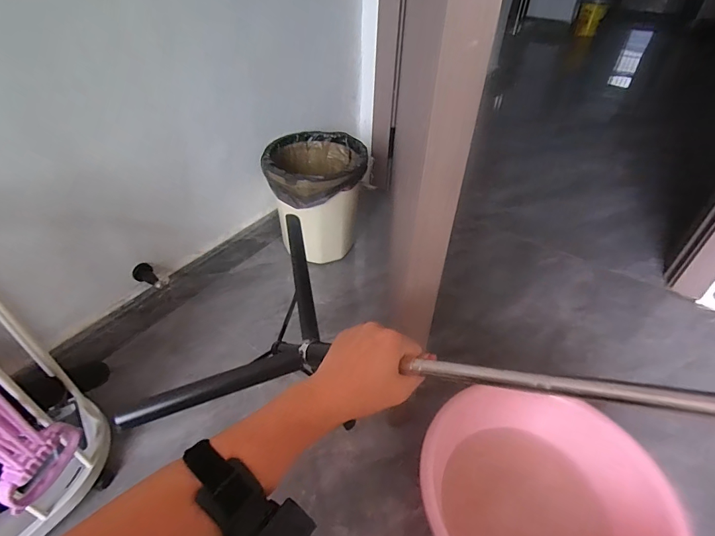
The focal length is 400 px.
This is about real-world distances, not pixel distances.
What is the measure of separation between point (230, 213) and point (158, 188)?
0.653ft

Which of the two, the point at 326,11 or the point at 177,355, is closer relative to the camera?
the point at 177,355

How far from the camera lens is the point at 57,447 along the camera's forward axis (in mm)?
540

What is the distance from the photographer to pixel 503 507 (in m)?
0.69

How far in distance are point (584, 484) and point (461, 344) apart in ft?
1.18

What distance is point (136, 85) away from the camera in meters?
0.75

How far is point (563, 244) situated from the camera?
127.0cm

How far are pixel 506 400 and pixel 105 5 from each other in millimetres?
957

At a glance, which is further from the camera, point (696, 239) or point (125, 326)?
point (696, 239)

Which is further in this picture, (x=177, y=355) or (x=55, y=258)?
(x=177, y=355)

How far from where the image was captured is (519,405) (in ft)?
2.38

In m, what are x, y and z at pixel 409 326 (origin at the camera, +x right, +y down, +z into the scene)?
(0.074, 0.084, 0.566)

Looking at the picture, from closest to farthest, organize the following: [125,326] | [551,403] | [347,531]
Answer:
[347,531] < [551,403] < [125,326]

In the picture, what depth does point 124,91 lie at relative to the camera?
736 millimetres

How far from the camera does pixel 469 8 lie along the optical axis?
0.32 meters

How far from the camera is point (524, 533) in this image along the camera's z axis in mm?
683

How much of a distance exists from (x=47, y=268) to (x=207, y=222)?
0.36 meters

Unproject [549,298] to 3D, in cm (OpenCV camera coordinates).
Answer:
(53.6, 8.6, 110.4)

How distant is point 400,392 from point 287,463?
0.362 ft

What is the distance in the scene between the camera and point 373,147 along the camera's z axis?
1.46m

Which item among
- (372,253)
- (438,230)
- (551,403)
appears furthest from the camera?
(372,253)

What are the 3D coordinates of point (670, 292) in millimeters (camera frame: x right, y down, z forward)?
(918, 71, 1157)

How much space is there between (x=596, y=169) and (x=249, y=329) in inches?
63.76
